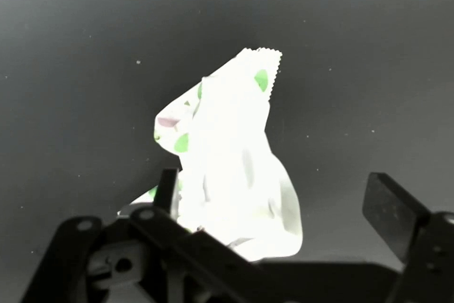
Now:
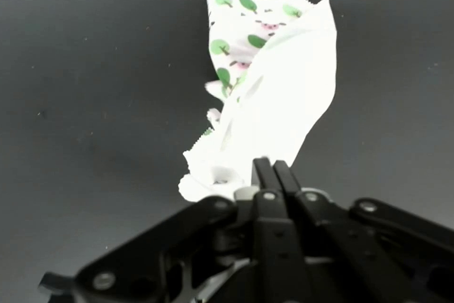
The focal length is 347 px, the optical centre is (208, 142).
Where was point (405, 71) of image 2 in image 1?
[451, 180]
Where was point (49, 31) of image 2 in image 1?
[37, 172]
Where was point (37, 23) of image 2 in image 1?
[22, 166]
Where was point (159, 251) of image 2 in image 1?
on the gripper
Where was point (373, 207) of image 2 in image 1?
on the gripper
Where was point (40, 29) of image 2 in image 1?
[27, 171]
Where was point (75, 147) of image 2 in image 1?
hidden
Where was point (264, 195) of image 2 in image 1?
on the gripper
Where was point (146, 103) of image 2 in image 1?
hidden
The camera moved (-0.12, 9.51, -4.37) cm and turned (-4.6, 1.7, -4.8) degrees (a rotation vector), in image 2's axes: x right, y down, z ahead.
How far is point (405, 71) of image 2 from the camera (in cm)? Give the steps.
In image 1: (451, 180)
Lens distortion: small
Without the rotation = (451, 180) rotated by (4.6, -1.7, 4.8) degrees = (431, 171)
Parallax in y = 171 - 71 = 100 px
Pixels from centre = 171 - 142 = 29 px
Depth = (focal length * move down - pixels from centre * move ahead) / parallax = (347 * 9.51 - 29 * (-4.37)) / 100 = (3299.97 - (-126.73)) / 100 = 3426.7 / 100 = 34.3 cm
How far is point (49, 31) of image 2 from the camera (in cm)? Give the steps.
In image 1: (37, 172)
Lens distortion: small
Without the rotation = (37, 172) rotated by (4.6, -1.7, 4.8) degrees = (24, 129)
Parallax in y = 129 - 31 = 98 px
Pixels from centre = 129 - 142 = -13 px
Depth = (focal length * move down - pixels from centre * move ahead) / parallax = (347 * 9.51 - (-13) * (-4.37)) / 98 = (3299.97 - 56.81) / 98 = 3243.16 / 98 = 33.1 cm
